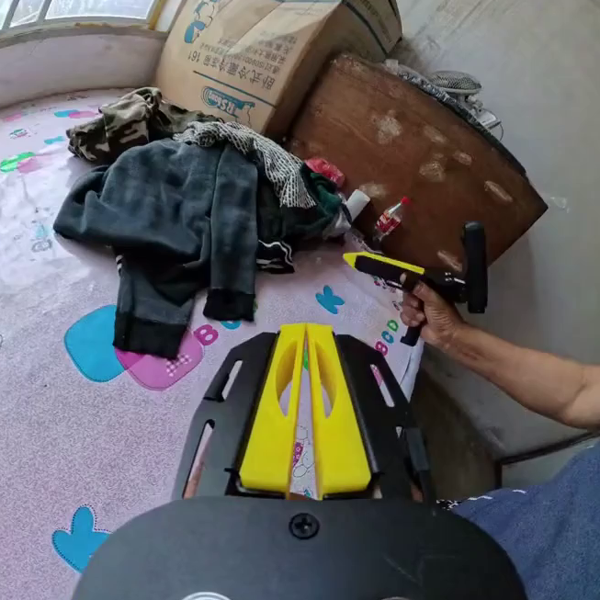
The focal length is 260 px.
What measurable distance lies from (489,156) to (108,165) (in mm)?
1201

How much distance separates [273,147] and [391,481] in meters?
0.784

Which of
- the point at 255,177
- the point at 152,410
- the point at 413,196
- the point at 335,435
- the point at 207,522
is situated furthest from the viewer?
the point at 413,196

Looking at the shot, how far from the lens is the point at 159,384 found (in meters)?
0.339

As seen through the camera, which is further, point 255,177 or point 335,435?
point 255,177

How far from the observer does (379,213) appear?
101.4cm

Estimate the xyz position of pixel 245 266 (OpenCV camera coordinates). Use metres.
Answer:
(-0.115, -0.072, 0.545)

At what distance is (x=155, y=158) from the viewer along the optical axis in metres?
0.538

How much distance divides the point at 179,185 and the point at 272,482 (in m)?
0.657

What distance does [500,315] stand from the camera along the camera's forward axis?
143.7 centimetres

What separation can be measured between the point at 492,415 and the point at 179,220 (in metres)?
2.620

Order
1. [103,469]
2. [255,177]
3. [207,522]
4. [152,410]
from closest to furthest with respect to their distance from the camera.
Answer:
[207,522] → [103,469] → [152,410] → [255,177]

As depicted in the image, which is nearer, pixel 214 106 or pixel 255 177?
pixel 255 177

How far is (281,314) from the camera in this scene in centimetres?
55.6

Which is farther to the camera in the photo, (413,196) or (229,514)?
(413,196)

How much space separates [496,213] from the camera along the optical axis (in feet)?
2.594

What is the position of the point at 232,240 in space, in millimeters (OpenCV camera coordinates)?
(-142, -128, 530)

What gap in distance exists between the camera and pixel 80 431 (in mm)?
234

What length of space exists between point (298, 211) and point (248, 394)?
622mm

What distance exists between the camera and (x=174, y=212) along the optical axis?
0.523 meters

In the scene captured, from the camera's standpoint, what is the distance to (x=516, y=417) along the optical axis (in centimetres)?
163.3

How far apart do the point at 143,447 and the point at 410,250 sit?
1084 millimetres

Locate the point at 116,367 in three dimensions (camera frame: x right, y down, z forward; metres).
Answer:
(-0.276, 0.093, 0.320)
